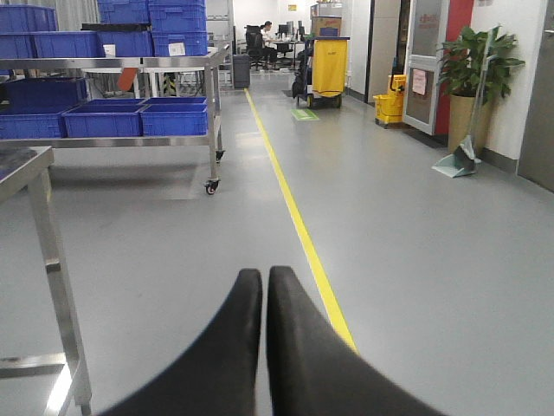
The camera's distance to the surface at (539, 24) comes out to 2.82 meters.
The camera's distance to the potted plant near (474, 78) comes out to 3.13 meters.
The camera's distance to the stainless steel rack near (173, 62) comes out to 2.51 meters.
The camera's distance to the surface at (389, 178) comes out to 3.12 meters.
